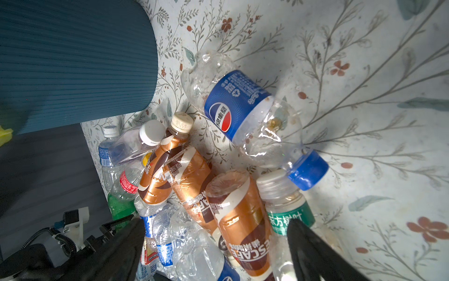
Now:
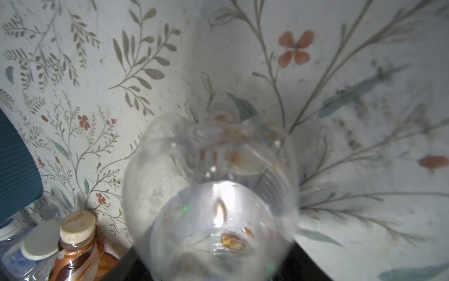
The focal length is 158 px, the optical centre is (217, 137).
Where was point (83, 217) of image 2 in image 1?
[186, 116]
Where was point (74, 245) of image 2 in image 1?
[177, 134]
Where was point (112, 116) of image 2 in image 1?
[258, 13]
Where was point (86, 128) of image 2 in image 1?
[226, 30]
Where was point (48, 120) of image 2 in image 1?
[191, 29]
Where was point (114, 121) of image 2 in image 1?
[257, 17]
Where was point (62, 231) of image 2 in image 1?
[173, 116]
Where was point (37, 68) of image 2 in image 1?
out of view
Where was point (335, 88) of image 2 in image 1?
out of view
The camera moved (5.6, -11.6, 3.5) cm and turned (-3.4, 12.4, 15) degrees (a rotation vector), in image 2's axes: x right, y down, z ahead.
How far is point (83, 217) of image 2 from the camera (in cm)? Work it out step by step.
In image 1: (186, 116)
Lens distortion: small, but non-square pixels can throw off triangulation
Depth ~ 19.1 cm
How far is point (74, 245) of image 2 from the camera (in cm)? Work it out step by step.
In image 1: (177, 134)
Lens distortion: small, but non-square pixels can throw off triangulation
Depth ~ 18.5 cm
